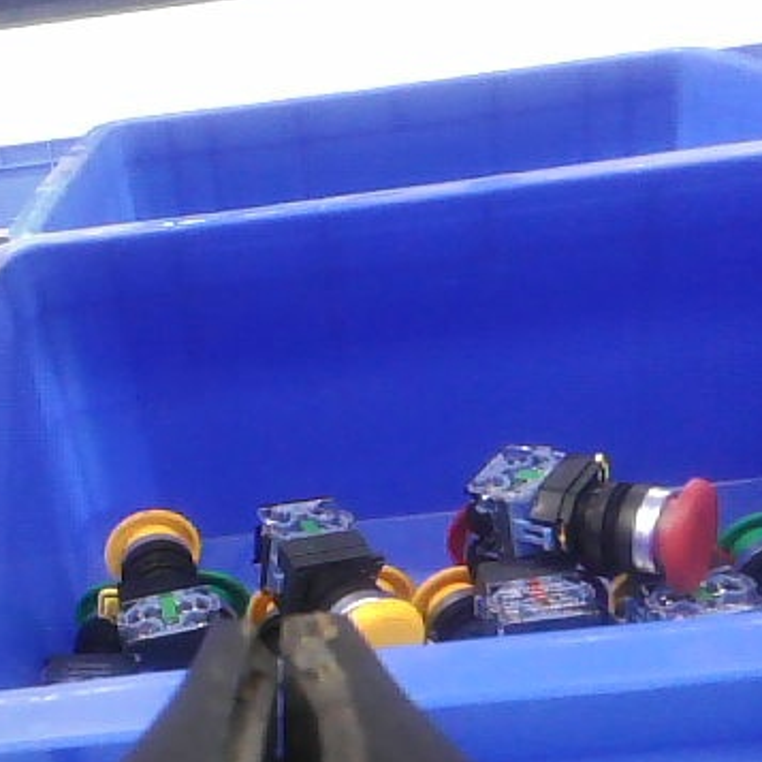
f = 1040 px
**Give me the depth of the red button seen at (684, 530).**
Roughly 0.343 meters from the viewpoint.

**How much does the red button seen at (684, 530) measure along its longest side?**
About 0.037 meters.

